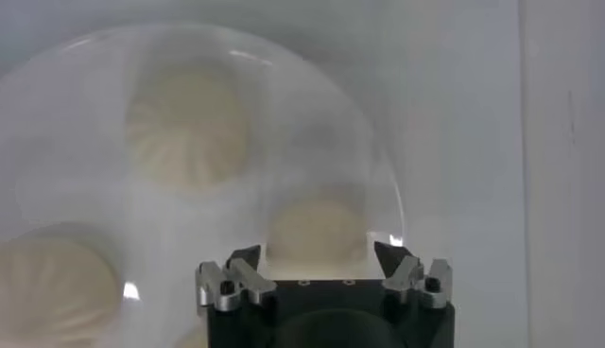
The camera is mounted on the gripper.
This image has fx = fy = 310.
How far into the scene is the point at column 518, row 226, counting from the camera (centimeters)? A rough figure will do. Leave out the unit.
32
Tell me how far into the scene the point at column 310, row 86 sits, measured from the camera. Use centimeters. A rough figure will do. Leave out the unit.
24
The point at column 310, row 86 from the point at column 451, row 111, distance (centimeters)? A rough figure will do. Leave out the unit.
14
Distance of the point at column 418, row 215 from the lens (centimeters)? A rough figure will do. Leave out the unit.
28
